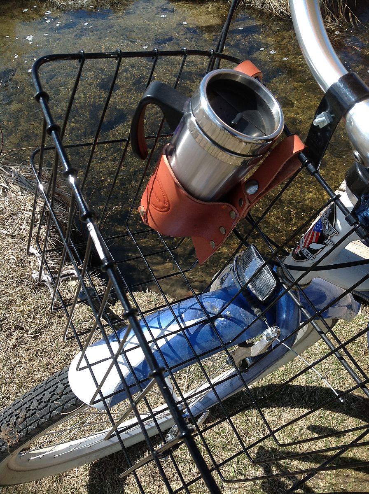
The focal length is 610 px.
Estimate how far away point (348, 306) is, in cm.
77.6
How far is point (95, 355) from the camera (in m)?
0.743
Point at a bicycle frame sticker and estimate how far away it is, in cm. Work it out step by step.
Location: (317, 236)
Edges: (299, 260), (335, 207)
Apparent size = √((335 − 299)² + (260 − 207)²) = 64 px
True size ≈ 6.8 cm
Depth = focal length × true size / apparent size = 610 × 6.8 / 64 = 64.8 cm
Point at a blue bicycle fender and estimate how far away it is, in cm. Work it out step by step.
Location: (199, 338)
Edges: (69, 377), (349, 294)
Apparent size = √((349 − 69)² + (377 − 294)²) = 292 px
True size ≈ 36.2 cm
Depth = focal length × true size / apparent size = 610 × 36.2 / 292 = 75.6 cm
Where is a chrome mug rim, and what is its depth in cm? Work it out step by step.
Location: (227, 131)
Edges: (196, 89), (274, 140)
Apparent size = √((274 − 196)² + (140 − 89)²) = 93 px
True size ≈ 8.5 cm
Depth = focal length × true size / apparent size = 610 × 8.5 / 93 = 55.8 cm
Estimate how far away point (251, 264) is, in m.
0.727
